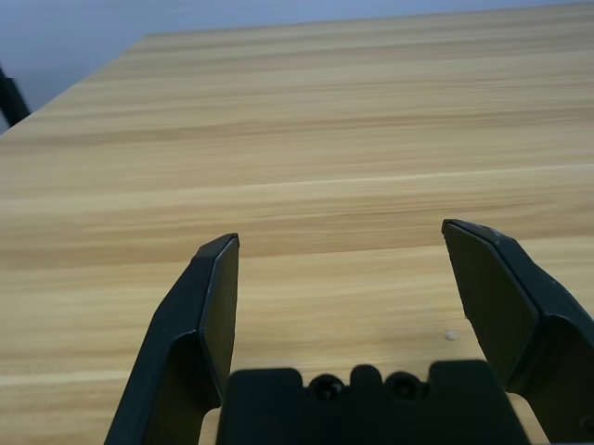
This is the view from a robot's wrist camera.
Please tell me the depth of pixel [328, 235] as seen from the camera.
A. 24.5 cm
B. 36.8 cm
A
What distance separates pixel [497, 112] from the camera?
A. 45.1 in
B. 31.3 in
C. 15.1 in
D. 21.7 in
C
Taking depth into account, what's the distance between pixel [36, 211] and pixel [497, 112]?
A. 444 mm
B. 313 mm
A
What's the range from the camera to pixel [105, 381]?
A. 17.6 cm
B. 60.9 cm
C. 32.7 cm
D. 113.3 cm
A
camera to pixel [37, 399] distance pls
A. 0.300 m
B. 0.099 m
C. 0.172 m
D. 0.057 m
C
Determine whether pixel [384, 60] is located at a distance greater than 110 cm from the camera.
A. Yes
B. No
B
